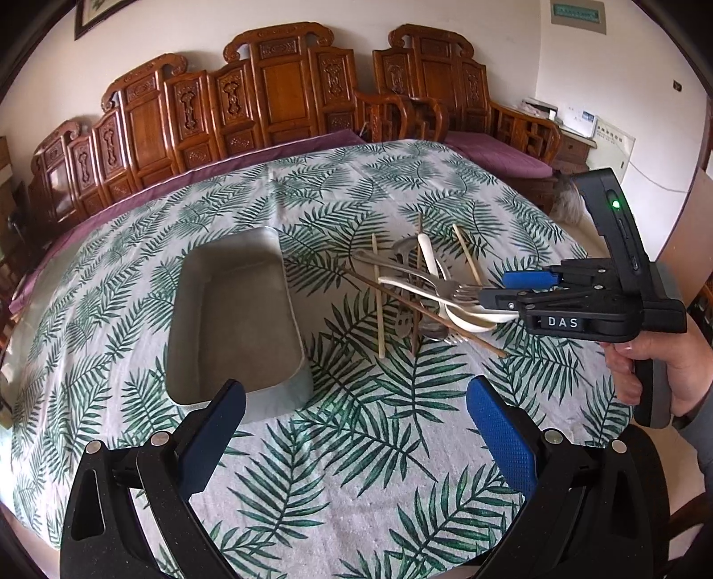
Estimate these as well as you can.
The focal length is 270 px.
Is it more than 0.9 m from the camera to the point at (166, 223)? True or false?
False
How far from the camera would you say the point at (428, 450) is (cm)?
I'd estimate 19.0 cm.
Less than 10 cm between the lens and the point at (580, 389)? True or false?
False
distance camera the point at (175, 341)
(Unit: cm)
21.0 cm.
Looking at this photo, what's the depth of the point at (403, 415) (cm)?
Looks like 21.2 cm.
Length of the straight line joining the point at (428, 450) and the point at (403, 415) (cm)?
About 3.8 cm.
